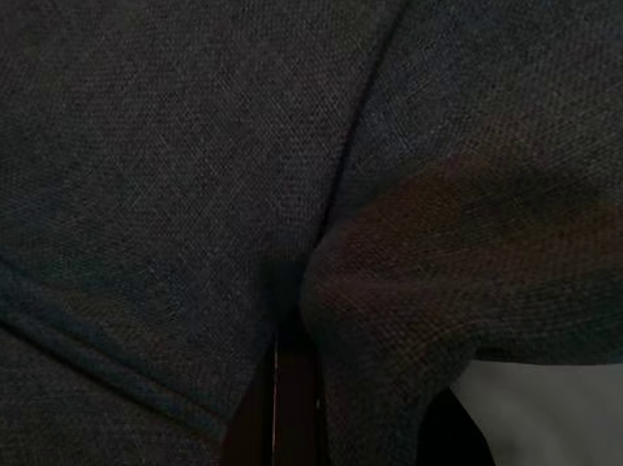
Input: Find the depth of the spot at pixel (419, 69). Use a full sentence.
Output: Relative to the camera, the spot at pixel (419, 69) sits at a depth of 3.4 inches.
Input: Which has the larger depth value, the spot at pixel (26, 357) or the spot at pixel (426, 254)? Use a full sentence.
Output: When the spot at pixel (26, 357) and the spot at pixel (426, 254) are compared by camera distance, the farther is the spot at pixel (26, 357).
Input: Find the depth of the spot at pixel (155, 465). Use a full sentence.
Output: The range from the camera to the spot at pixel (155, 465) is 3.5 inches.
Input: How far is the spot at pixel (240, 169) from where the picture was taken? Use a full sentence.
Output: The camera depth at the spot at pixel (240, 169) is 3.6 inches.
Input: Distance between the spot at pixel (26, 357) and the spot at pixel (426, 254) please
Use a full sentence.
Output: The vector from the spot at pixel (26, 357) to the spot at pixel (426, 254) has a length of 3.0 inches.
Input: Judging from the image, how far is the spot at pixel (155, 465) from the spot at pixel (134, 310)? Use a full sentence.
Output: Taking depth into account, the spot at pixel (155, 465) and the spot at pixel (134, 310) are 1.1 inches apart.
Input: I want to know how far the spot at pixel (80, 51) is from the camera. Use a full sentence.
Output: The depth of the spot at pixel (80, 51) is 3.8 inches.
